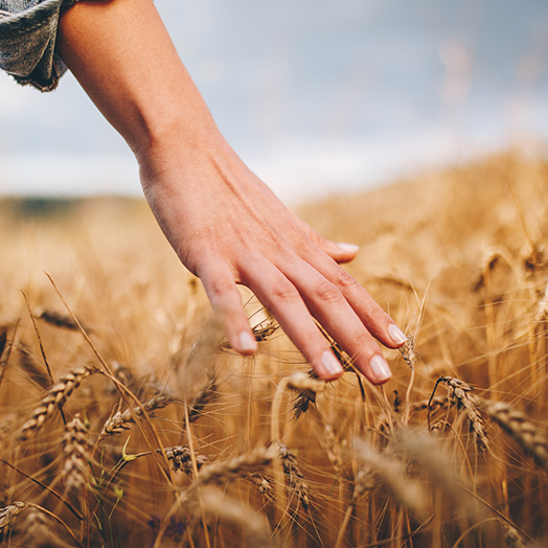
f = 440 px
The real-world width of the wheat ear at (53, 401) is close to 1.0 centimeters.
